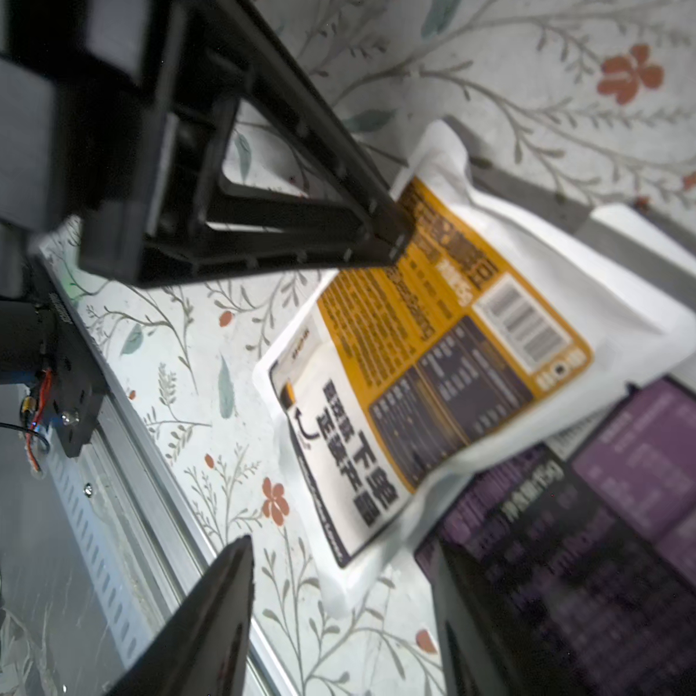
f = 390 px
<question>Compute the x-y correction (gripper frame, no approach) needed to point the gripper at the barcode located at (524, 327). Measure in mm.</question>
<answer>46 to the right; 45 up</answer>
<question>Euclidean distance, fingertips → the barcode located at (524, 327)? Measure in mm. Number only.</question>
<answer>71</answer>
